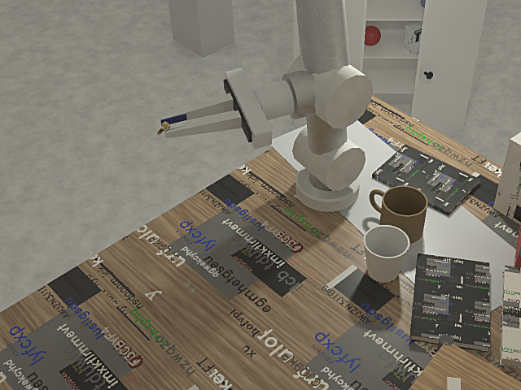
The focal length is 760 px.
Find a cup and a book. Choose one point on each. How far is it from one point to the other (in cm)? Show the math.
Cup: pixel (385, 246), depth: about 139.6 cm
Book: pixel (427, 178), depth: about 156.3 cm
Gap in the image plane: about 17.3 cm
Depth gap = 156.3 - 139.6 = 16.7 cm
Distance = sqrt(gap in the image plane^2 + depth gap^2) = sqrt(17.3^2 + 16.7^2) = 24.0 cm
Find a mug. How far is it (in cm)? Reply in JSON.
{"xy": [404, 205], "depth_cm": 148.4}
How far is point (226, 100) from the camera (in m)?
1.221
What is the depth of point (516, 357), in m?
1.227
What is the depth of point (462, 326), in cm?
128.1
